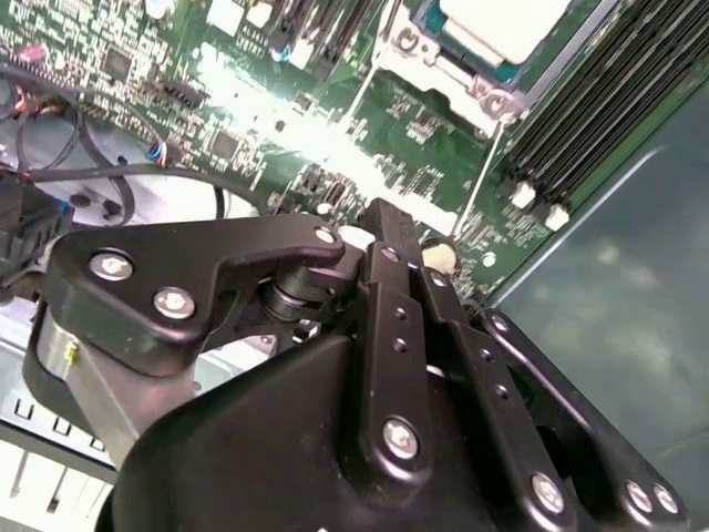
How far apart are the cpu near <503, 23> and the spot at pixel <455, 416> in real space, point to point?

6.1 inches.

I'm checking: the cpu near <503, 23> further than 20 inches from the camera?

No.

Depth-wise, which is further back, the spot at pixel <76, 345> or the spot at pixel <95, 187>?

The spot at pixel <95, 187>.

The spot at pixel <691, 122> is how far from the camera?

7.1 inches.

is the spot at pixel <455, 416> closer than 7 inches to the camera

Yes.

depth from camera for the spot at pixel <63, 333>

2.7 inches.

